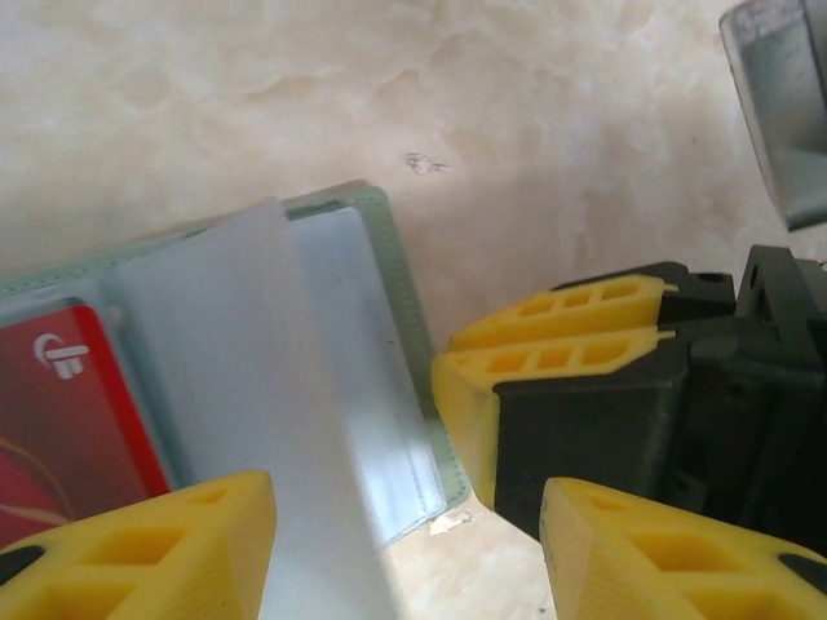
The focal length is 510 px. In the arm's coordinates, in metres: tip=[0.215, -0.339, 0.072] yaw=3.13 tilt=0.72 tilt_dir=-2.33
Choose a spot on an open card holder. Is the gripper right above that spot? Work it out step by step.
Open card holder: pixel (388, 246)
Spot straight below the gripper: (312, 449)
Gap right in the picture ≈ 0.023 m
Gap up in the picture ≈ 0.057 m
Picture right, in the arm's axes = (cos(yaw), sin(yaw)) = (cos(3.13), sin(3.13)) = (-1.000, 0.012)
Picture up, in the arm's axes = (-sin(yaw), cos(yaw)) = (-0.012, -1.000)
Move = gap right × picture right + gap up × picture up = 0.023 × (-1.000, 0.012) + 0.057 × (-0.012, -1.000) = (-0.024, -0.057) m
Goal = tip + move = (0.215, -0.339) + (-0.024, -0.057) = (0.191, -0.396) m
Distance to move = √((-0.024)² + (-0.057)²) = 0.062 m
Lined up (within 0.02 m)? 0.062 ≥ 0.02, so no
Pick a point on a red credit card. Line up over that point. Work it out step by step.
Red credit card: pixel (71, 413)
Spot straight below the gripper: (312, 449)
Gap right in the picture ≈ -0.055 m
Gap up in the picture ≈ 0.013 m
Picture right, in the arm's axes = (cos(yaw), sin(yaw)) = (cos(3.13), sin(3.13)) = (-1.000, 0.012)
Picture up, in the arm's axes = (-sin(yaw), cos(yaw)) = (-0.012, -1.000)
Move = gap right × picture right + gap up × picture up = -0.055 × (-1.000, 0.012) + 0.013 × (-0.012, -1.000) = (0.055, -0.014) m
Goal = tip + move = (0.215, -0.339) + (0.055, -0.014) = (0.270, -0.353) m
Distance to move = √(0.055² + (-0.014)²) = 0.057 m
Lined up already (within 0.02 m)? 0.057 ≥ 0.02, so no
